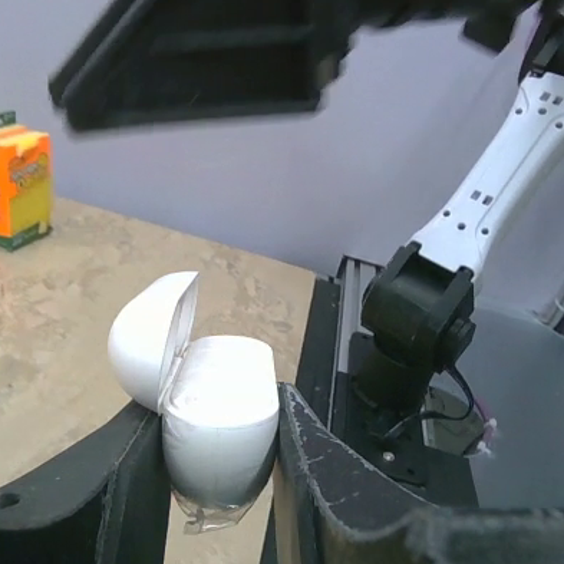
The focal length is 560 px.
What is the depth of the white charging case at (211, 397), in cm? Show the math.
Real size ≈ 4.9 cm
Endpoints: (152, 283), (260, 490)
Apparent size = √((260 - 152)² + (490 - 283)²) = 233 px
Depth = focal length · real size / apparent size = 560 · 4.9 / 233 = 11.8 cm
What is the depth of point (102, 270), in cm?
62.6
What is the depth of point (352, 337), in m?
0.61
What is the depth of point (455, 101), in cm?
65.9
